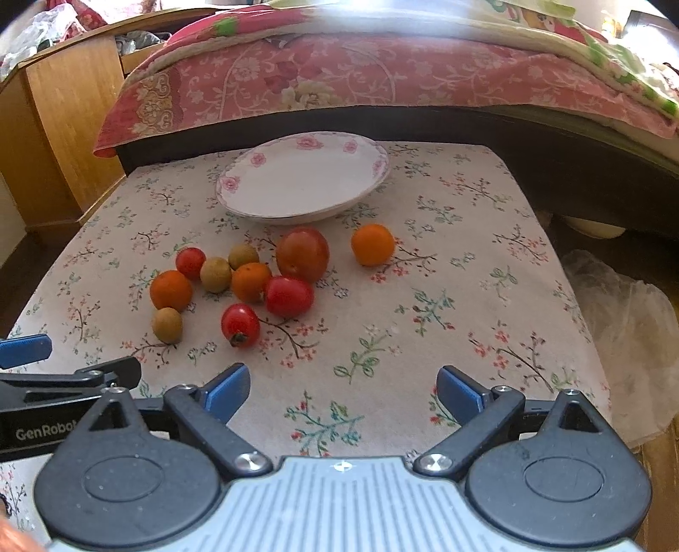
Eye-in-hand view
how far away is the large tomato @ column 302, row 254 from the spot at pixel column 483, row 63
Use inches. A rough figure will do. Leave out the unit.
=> 14
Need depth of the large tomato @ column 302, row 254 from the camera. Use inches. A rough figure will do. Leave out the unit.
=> 9
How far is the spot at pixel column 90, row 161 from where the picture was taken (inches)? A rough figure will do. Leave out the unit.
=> 25
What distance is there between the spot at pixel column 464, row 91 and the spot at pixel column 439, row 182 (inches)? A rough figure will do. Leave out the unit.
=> 6
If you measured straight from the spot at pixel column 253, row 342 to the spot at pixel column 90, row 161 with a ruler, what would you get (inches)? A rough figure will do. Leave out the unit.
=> 35
